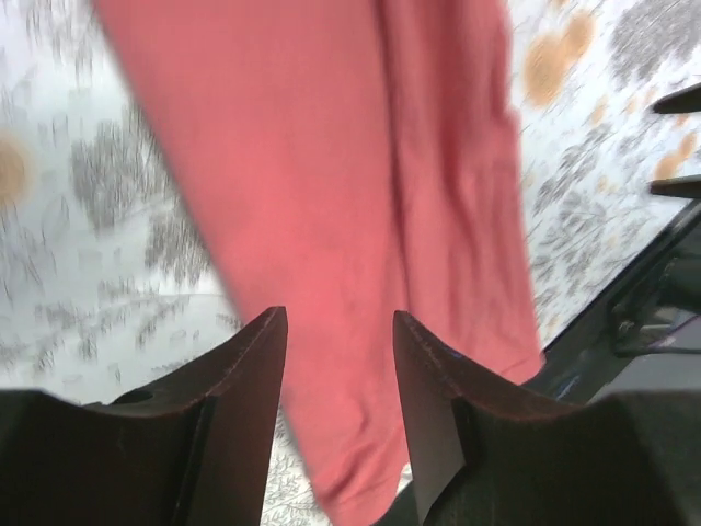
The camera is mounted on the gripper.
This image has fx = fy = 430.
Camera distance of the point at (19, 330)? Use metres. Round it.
0.19 metres

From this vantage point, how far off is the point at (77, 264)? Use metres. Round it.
0.19 metres

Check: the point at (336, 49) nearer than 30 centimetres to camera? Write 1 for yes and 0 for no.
1

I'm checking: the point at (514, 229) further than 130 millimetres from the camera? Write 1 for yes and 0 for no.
1

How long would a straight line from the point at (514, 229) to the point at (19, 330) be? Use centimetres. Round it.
31 centimetres

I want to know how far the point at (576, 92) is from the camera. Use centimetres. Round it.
33 centimetres

